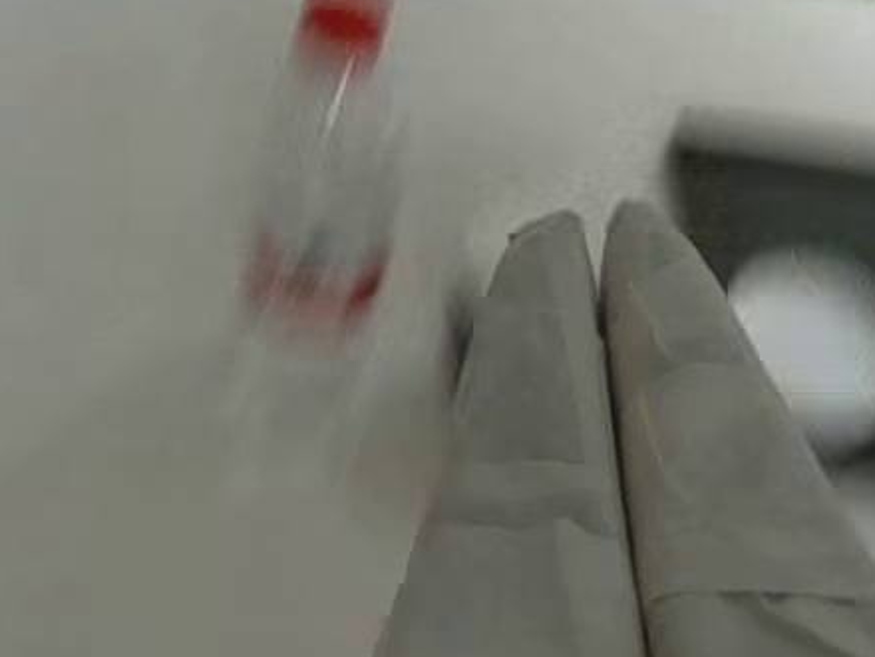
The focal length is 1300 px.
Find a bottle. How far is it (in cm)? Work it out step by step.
Position in the image: (309, 275)
Edges: (257, 197), (393, 215)
Span in pixels = sqrt((393 - 257)**2 + (215 - 197)**2) = 137 px
Physical span ~ 5.5 cm
Distance from the camera = focal length * physical span / span in pixels = 1300 * 5.5 / 137 = 52.2 cm
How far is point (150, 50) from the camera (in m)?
0.756
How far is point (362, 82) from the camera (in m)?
0.492
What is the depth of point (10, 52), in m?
0.732
